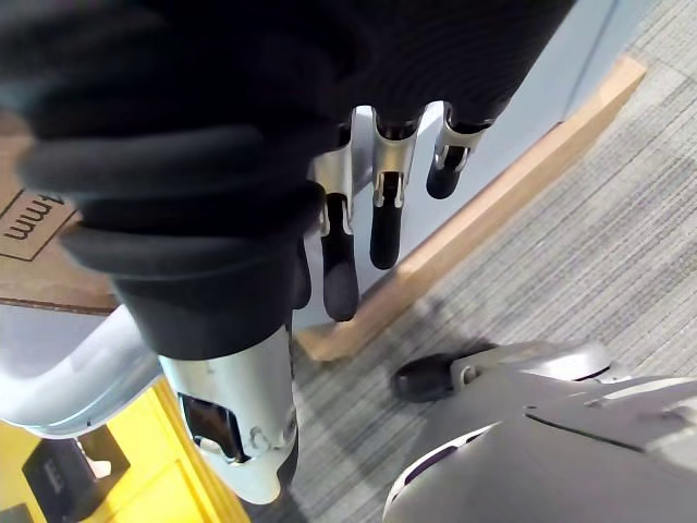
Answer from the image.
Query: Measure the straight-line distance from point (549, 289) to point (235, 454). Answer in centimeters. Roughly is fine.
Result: 58 cm
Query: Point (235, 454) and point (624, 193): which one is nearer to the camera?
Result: Point (235, 454)
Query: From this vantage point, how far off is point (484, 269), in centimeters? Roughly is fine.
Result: 56 cm
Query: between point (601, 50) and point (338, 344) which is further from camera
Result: Point (338, 344)
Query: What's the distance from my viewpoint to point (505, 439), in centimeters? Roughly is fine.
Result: 13 cm
